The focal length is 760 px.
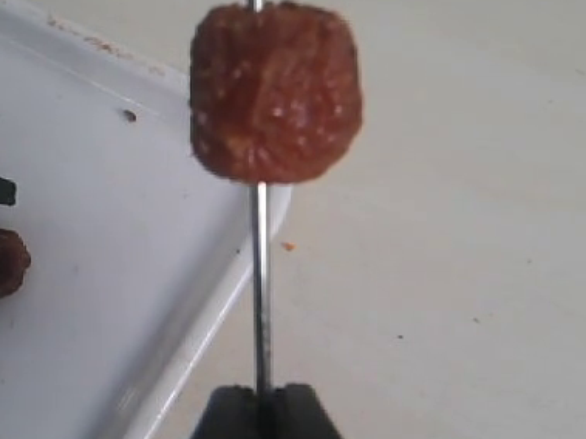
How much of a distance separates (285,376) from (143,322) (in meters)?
0.05

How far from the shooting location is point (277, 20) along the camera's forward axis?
91 mm

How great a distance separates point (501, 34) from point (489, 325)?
9.2 cm

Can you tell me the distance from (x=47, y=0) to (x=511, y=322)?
201 millimetres

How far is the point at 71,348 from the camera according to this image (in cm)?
22.9

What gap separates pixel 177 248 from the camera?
0.23 meters

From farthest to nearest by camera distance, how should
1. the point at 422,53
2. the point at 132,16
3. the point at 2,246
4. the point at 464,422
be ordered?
1. the point at 132,16
2. the point at 422,53
3. the point at 2,246
4. the point at 464,422

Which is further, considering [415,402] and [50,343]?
[50,343]

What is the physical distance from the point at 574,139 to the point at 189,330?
12.4 centimetres

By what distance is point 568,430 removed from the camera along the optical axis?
0.20m

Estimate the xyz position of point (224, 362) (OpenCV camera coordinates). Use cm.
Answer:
(-2.0, 4.2, 22.0)

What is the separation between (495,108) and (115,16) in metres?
0.14

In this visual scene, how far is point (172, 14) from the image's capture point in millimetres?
271

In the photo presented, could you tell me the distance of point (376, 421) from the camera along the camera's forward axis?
0.21m

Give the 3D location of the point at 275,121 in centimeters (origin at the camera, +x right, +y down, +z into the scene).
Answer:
(-0.2, -1.2, 9.1)

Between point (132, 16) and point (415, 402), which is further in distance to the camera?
point (132, 16)

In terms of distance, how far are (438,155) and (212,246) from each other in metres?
0.07

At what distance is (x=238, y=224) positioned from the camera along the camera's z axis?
233 millimetres

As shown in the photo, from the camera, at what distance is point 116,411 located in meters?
0.22

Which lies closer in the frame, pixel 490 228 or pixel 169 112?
pixel 490 228

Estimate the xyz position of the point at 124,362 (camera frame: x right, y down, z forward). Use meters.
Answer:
(-0.050, 0.043, 0.224)

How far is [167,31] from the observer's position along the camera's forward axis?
0.27 m

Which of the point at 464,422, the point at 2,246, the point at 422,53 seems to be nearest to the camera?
the point at 464,422
